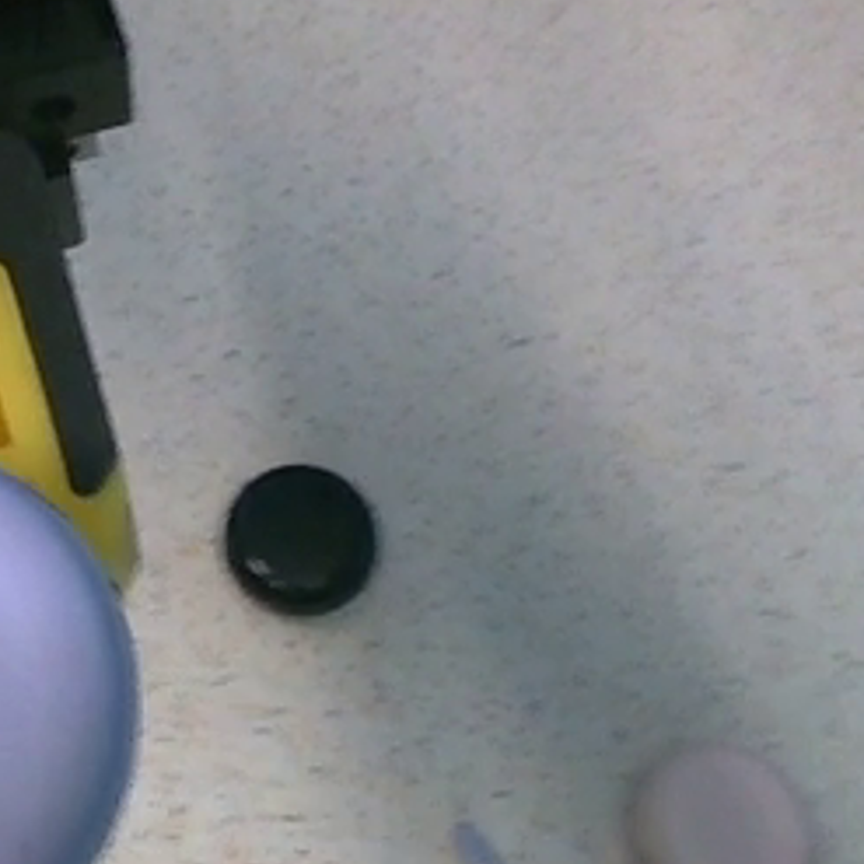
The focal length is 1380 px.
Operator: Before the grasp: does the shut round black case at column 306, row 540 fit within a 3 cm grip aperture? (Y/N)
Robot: N
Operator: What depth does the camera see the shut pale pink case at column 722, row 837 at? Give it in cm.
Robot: roughly 37.4 cm
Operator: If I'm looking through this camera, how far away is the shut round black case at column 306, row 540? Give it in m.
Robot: roughly 0.416 m
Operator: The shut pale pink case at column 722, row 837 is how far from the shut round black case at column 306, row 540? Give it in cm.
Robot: roughly 14.4 cm
